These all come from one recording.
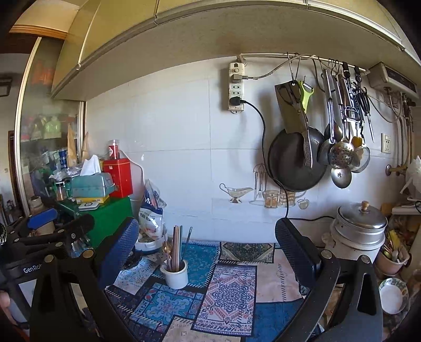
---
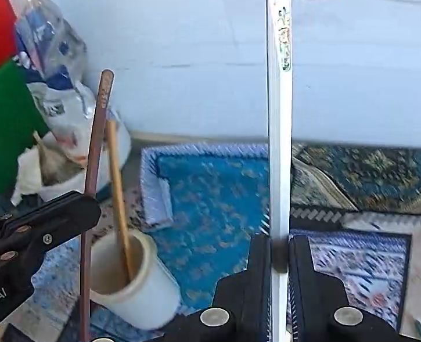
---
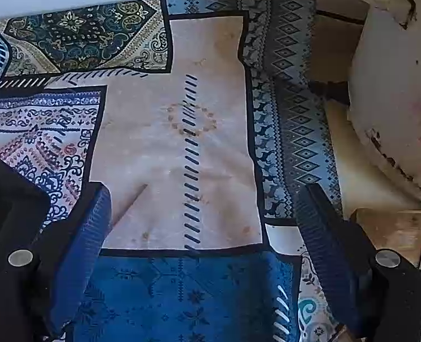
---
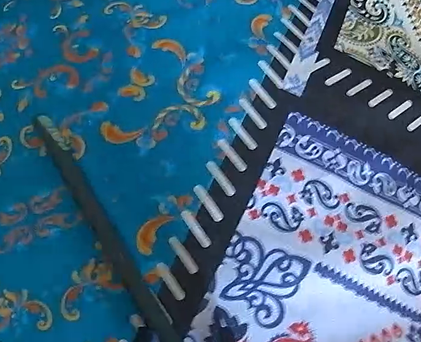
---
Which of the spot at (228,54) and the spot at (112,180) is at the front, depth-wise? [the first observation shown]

The spot at (228,54)

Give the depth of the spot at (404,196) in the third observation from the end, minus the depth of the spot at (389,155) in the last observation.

268 millimetres

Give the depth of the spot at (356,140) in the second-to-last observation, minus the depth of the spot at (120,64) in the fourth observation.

194 millimetres

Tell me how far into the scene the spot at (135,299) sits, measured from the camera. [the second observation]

352 millimetres

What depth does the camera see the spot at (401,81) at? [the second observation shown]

329 millimetres

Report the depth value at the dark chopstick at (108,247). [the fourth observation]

129 millimetres

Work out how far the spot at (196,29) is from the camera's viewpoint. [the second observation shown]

408 millimetres

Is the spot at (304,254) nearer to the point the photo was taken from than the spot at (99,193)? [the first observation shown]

Yep

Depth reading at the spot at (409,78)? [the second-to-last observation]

222 millimetres

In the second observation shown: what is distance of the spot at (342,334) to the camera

71 millimetres

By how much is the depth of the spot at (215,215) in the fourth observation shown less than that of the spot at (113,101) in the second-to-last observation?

246 millimetres

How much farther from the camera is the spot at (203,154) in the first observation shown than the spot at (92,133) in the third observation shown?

291 millimetres

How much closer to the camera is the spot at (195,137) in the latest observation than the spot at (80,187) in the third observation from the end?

340 millimetres

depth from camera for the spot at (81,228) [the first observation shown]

119 millimetres

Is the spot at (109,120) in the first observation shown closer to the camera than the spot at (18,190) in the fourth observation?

Nope

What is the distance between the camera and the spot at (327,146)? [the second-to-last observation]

347 millimetres

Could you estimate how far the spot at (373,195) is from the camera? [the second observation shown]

431 millimetres

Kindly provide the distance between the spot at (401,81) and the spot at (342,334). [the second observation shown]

336 millimetres

